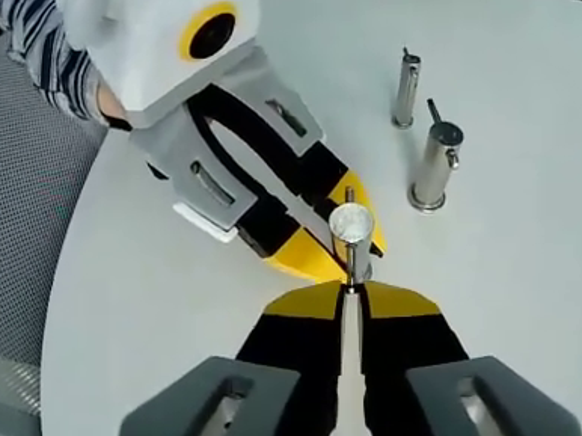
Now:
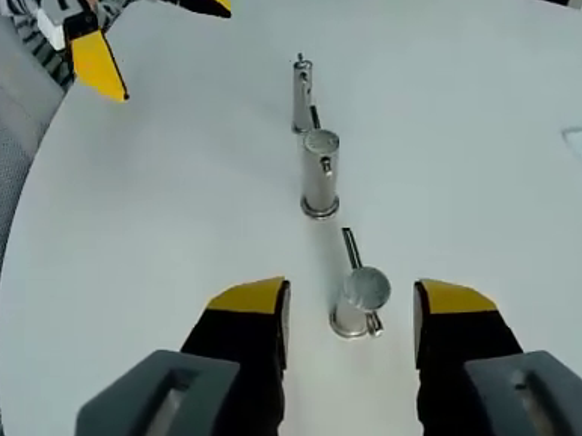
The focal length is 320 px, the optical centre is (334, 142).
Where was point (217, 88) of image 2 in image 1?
[307, 80]
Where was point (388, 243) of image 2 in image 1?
[490, 240]
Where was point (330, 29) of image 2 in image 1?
[413, 27]
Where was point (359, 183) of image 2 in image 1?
[460, 180]
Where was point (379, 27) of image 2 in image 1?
[459, 28]
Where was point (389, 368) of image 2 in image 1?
hidden
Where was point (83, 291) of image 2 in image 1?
[161, 286]
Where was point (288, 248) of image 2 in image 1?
[395, 243]
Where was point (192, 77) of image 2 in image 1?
[277, 69]
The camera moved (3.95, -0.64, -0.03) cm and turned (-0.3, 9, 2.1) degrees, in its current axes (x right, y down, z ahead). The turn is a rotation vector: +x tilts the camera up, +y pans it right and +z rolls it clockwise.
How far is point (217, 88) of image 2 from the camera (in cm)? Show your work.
Match in image 1: (307, 80)
Lens distortion: too large to triangulate
Estimated depth ≈ 30.1 cm
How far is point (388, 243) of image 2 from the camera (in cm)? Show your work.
Match in image 1: (490, 240)
Lens distortion: too large to triangulate
Estimated depth ≈ 20.2 cm
